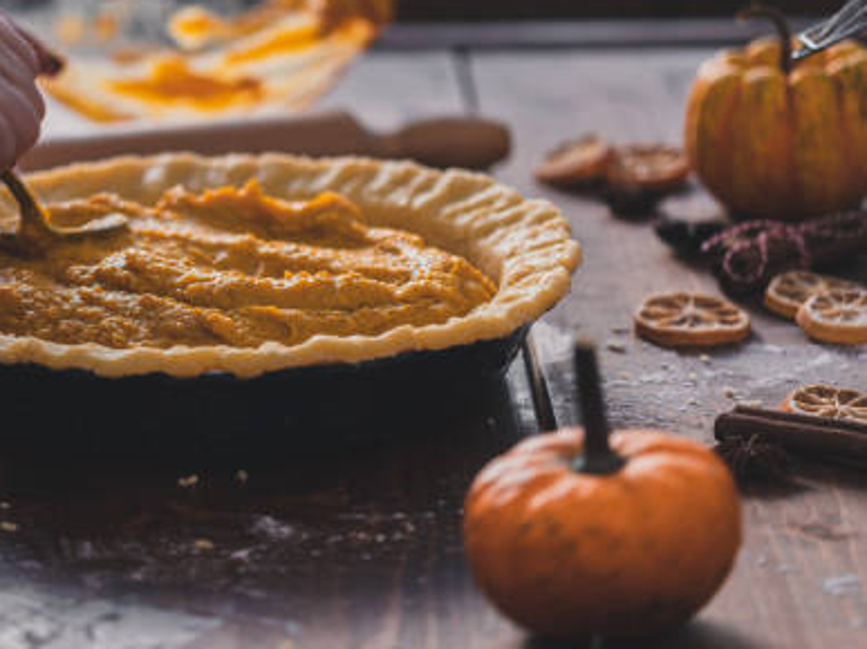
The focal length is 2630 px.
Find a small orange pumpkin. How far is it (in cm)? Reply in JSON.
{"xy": [601, 527], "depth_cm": 78.1}
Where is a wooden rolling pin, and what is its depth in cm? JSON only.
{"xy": [191, 137], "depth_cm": 120.6}
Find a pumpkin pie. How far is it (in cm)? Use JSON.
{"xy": [227, 262], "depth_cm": 98.1}
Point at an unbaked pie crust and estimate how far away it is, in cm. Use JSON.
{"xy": [368, 182], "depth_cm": 110.1}
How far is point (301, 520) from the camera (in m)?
0.877
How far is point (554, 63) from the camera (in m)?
1.461
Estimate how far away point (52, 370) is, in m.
0.893
